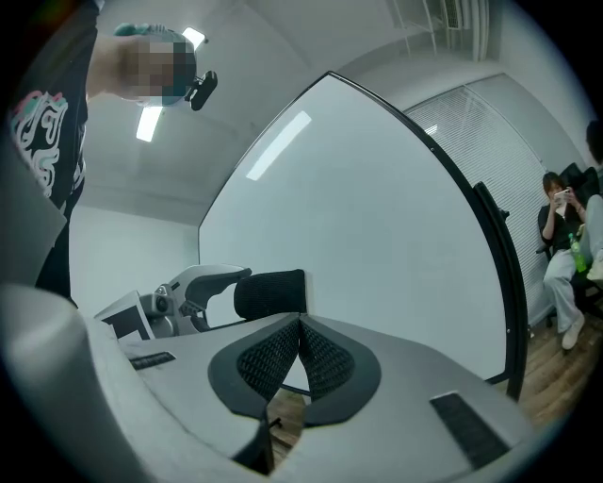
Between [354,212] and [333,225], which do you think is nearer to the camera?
[354,212]

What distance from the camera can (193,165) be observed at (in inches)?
74.30

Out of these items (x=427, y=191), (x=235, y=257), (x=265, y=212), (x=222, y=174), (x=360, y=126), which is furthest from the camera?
(x=222, y=174)

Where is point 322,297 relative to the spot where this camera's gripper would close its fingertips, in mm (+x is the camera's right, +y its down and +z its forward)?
(48, 61, 160)

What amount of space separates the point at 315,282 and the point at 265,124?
2.45 meters

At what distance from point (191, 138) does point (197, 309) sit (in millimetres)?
2539

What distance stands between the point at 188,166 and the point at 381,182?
2837 mm

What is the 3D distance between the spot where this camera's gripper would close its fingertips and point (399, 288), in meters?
0.18

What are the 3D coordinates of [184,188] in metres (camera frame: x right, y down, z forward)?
(-2.118, -0.929, 2.051)

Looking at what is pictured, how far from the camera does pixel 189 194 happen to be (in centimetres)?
209.4

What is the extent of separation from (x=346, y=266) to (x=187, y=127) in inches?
101.50

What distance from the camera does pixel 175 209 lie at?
1.82 metres

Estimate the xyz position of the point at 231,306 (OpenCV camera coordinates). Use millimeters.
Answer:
(-282, 266, 506)

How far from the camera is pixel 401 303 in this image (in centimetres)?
18.2

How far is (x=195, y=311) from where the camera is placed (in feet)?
0.54

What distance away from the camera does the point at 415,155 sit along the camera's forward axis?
181 millimetres

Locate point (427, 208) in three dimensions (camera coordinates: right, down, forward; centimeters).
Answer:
(19.0, -4.8, 17.2)

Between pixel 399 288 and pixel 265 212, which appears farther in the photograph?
pixel 265 212

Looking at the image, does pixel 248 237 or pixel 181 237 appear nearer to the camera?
pixel 248 237

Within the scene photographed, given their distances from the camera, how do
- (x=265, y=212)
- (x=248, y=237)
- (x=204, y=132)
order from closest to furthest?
(x=265, y=212) → (x=248, y=237) → (x=204, y=132)

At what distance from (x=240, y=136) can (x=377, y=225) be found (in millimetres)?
2487

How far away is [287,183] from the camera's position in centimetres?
36.3

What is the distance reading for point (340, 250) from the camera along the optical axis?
0.26m

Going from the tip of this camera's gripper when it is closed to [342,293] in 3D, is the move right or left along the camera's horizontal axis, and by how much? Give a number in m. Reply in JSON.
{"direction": "right", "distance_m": 0.081}

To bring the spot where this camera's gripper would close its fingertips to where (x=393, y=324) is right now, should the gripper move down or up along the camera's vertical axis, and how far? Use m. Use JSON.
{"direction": "down", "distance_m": 0.082}

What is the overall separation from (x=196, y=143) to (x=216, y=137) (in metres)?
0.33

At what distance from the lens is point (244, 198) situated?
0.50 metres
